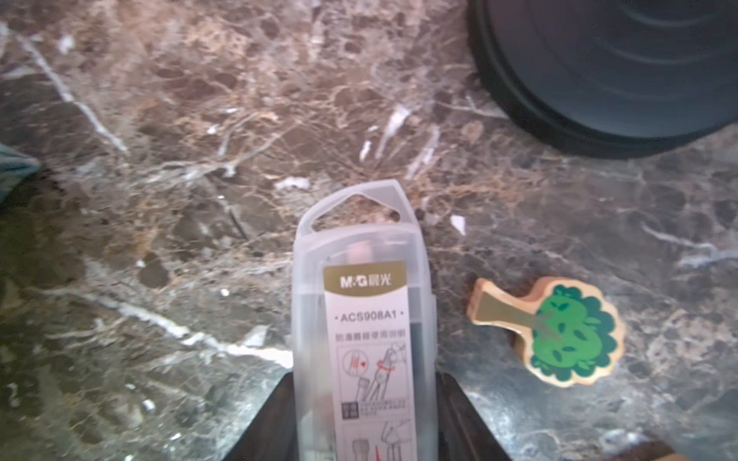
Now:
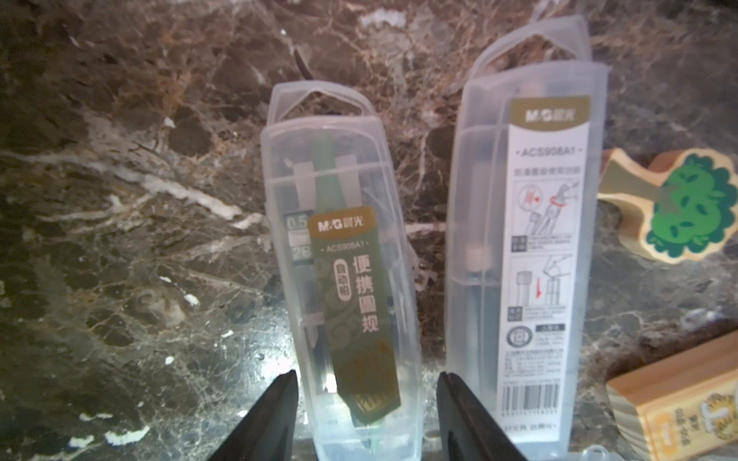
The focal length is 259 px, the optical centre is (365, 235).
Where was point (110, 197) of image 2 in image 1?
[96, 320]
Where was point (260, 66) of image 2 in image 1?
[205, 221]
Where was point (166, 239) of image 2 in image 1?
[133, 353]
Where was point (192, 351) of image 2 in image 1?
[146, 451]
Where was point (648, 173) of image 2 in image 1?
[520, 302]
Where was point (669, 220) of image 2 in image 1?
[550, 345]
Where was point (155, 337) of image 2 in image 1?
[119, 437]
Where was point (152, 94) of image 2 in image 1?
[129, 244]
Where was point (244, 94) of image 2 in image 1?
[193, 242]
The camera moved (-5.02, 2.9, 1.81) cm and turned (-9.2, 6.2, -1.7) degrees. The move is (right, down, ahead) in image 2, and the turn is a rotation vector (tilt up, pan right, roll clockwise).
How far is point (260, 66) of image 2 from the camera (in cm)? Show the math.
In image 1: (205, 221)
Lens distortion: small, but non-square pixels can throw off triangulation
Depth by eye: about 9.2 cm
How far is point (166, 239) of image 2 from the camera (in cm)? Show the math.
In image 1: (133, 353)
Lens distortion: small
Corrected for the turn = (133, 353) rotated by (9.2, -6.2, 1.7) degrees = (90, 308)
Disparity in x = 90 - 166 = -76 px
Pixels from centre = 90 - 365 = -275 px
Depth = (focal length * move right - pixels from centre * move ahead) / disparity = (259 * (-5.02) - (-275) * 1.81) / (-76) = (-1300.18 - (-497.75)) / (-76) = -802.43 / (-76) = 10.6 cm
